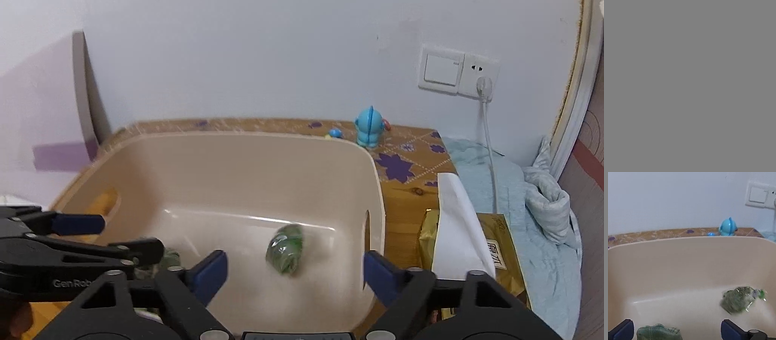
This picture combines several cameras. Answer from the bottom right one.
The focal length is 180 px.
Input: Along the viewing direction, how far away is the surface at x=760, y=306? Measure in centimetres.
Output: About 31 centimetres.
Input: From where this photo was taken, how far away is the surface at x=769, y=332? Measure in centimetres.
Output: I'd estimate 26 centimetres.
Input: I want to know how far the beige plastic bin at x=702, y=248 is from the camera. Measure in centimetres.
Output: About 29 centimetres.
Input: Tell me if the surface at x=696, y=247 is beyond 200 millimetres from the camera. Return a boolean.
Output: True
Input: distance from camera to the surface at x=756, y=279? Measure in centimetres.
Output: About 33 centimetres.
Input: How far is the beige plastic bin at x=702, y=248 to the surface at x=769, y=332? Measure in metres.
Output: Around 0.19 metres.
